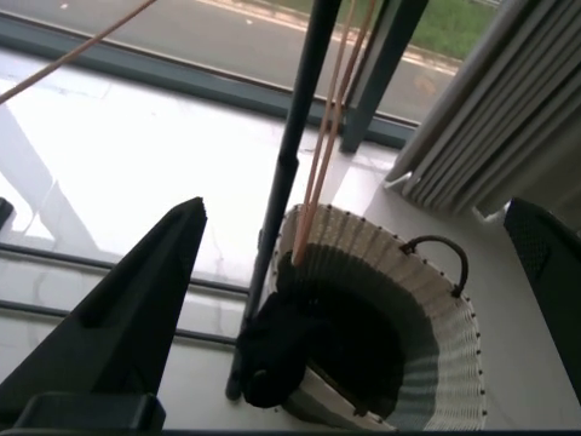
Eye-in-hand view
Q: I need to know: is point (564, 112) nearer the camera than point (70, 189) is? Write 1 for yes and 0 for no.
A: 1
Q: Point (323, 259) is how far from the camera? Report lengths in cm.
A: 93.8 centimeters or so.
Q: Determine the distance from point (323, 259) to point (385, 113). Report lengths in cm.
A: I get 70.7 centimeters.
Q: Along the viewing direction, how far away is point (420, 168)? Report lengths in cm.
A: Maybe 124.1 centimeters.
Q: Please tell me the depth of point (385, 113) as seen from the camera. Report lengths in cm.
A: It's 138.6 centimeters away.
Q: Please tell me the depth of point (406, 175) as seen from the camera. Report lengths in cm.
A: I'd estimate 133.1 centimeters.
